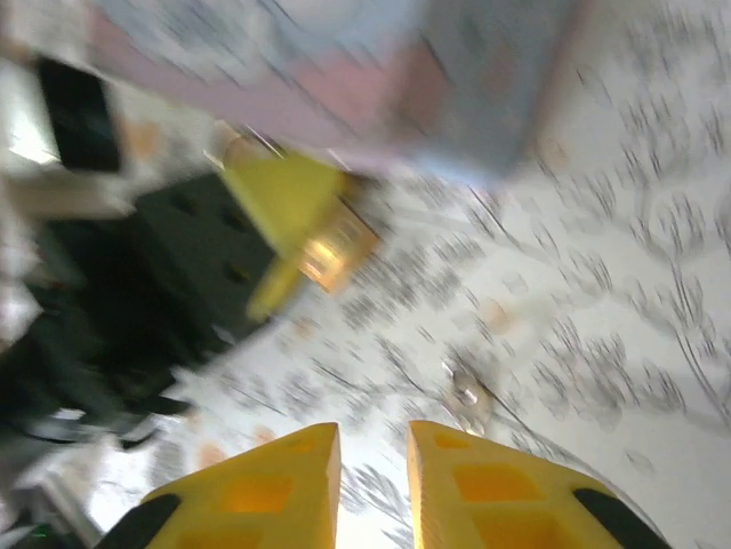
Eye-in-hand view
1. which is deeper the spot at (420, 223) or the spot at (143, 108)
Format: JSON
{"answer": "spot at (143, 108)"}
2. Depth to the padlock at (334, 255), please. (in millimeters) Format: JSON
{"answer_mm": 165}
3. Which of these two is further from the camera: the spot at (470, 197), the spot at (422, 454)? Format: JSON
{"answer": "spot at (470, 197)"}
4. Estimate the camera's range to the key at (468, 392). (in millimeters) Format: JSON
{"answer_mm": 159}
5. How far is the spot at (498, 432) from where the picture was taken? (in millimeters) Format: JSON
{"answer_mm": 152}
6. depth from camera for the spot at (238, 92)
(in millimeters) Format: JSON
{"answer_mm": 120}
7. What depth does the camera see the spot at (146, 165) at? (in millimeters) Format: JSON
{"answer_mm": 311}
